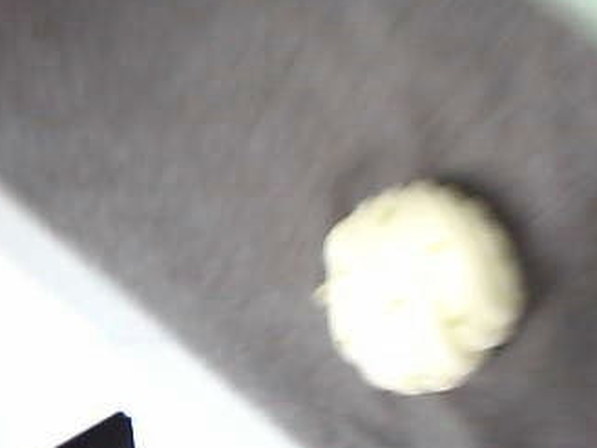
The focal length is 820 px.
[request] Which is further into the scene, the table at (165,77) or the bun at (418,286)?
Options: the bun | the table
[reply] the table
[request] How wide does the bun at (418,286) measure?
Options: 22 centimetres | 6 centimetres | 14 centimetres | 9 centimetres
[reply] 6 centimetres
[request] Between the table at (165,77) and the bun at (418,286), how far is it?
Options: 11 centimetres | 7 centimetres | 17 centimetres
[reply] 11 centimetres
